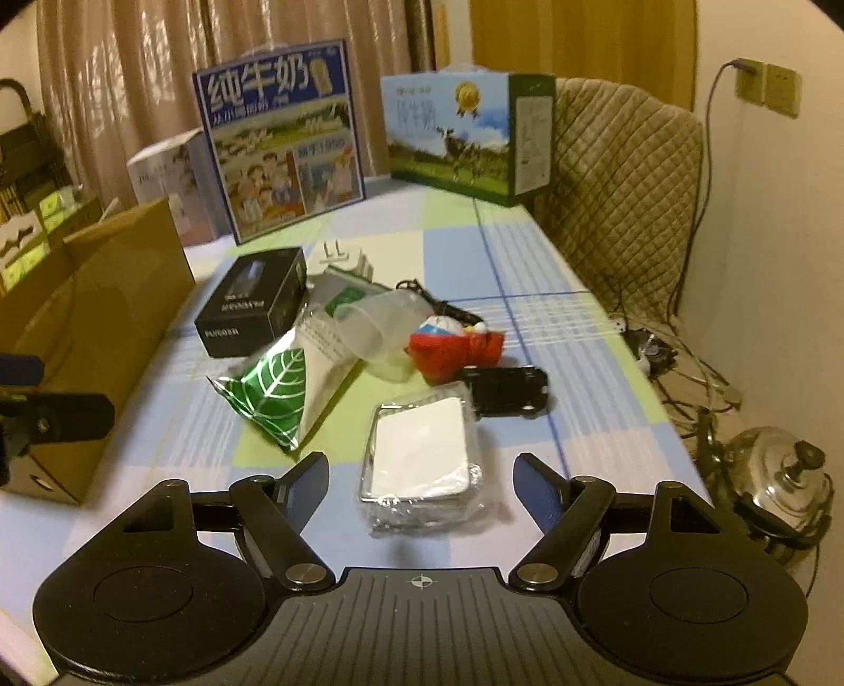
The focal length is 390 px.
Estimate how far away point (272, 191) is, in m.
0.508
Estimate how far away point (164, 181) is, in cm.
46.9
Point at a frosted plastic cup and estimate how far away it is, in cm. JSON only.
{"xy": [376, 327], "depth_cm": 29.8}
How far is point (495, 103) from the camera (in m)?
0.437
